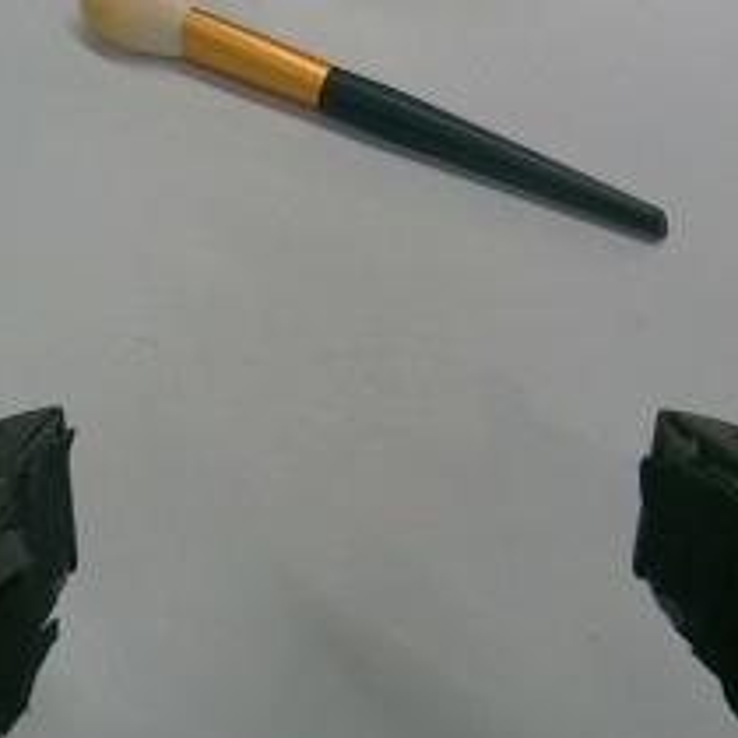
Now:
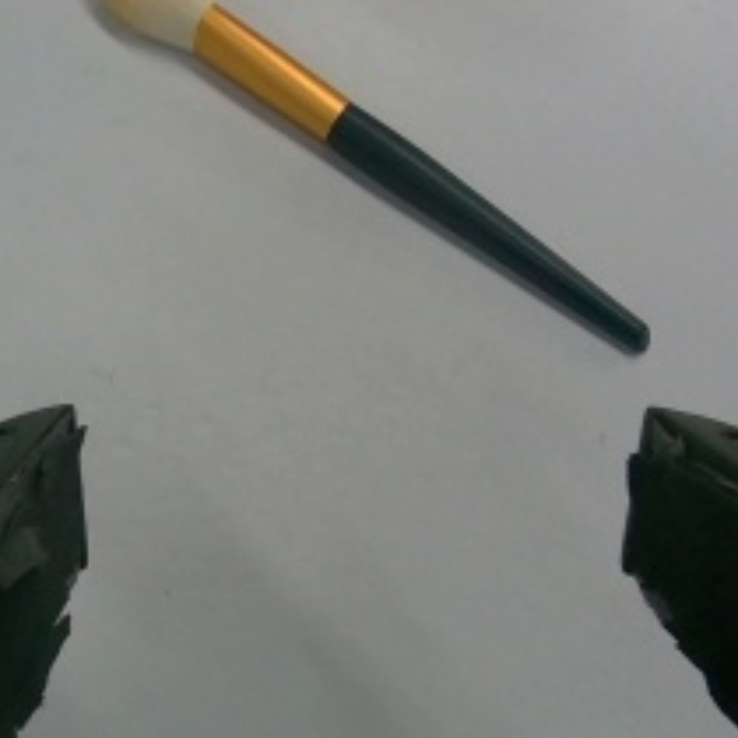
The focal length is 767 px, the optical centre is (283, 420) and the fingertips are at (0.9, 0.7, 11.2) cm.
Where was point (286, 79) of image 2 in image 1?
[271, 58]
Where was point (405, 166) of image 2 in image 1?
[396, 112]
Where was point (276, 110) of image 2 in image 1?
[267, 91]
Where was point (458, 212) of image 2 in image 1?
[457, 144]
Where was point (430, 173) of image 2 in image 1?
[421, 113]
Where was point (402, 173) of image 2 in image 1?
[395, 120]
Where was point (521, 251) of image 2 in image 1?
[525, 166]
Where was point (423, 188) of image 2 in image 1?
[418, 129]
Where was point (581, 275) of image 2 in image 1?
[587, 176]
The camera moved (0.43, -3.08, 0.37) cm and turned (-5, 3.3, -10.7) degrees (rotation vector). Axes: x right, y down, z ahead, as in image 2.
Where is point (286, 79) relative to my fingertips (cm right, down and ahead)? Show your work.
In image 1: (271, 58)
Lens distortion: small
Corrected for the turn = (271, 58) rotated by (5, -3.3, 10.7) degrees = (302, -27)
Parallax in y = -27 − 79 = -106 px
Pixels from centre = -27 − 420 = -447 px
Depth = (focal length × move down − pixels from centre × move ahead) ÷ parallax = (767 × (-3.08) − (-447) × 0.37) ÷ (-106) = (-2362.36 − (-165.39)) ÷ (-106) = -2196.97 ÷ (-106) = 20.7 cm
Right of the camera = (x − centre x) × depth ÷ focal length = (286 − 283) × 20.7 ÷ 767 = 0.1 cm
Down from the camera = (y − centre y) × depth ÷ focal length = (79 − 420) × 20.7 ÷ 767 = -9.2 cm
From the fingertips = (right, down, depth) − fingertips = (0.1, -9.2, 20.7) − (0.9, 0.7, 11.2) = (-0.8, -9.9, 9.5) cm
Is that point where the fingertips would close? no
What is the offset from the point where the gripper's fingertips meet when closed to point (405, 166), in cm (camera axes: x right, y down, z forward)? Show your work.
In image 1: (396, 112)
Lens distortion: small
Corrected for the turn = (396, 112) rotated by (5, -3.3, 10.7) degrees = (418, 58)
Parallax in y = 58 − 166 = -108 px
Pixels from centre = 58 − 420 = -362 px
Depth = (focal length × move down − pixels from centre × move ahead) ÷ parallax = (767 × (-3.08) − (-362) × 0.37) ÷ (-108) = (-2362.36 − (-133.94)) ÷ (-108) = -2228.42 ÷ (-108) = 20.6 cm
Right of the camera = (x − centre x) × depth ÷ focal length = (405 − 283) × 20.6 ÷ 767 = 3.3 cm
Down from the camera = (y − centre y) × depth ÷ focal length = (166 − 420) × 20.6 ÷ 767 = -6.8 cm
From the fingertips = (right, down, depth) − fingertips = (3.3, -6.8, 20.6) − (0.9, 0.7, 11.2) = (2.4, -7.5, 9.4) cm
Is that point where the fingertips would close? no
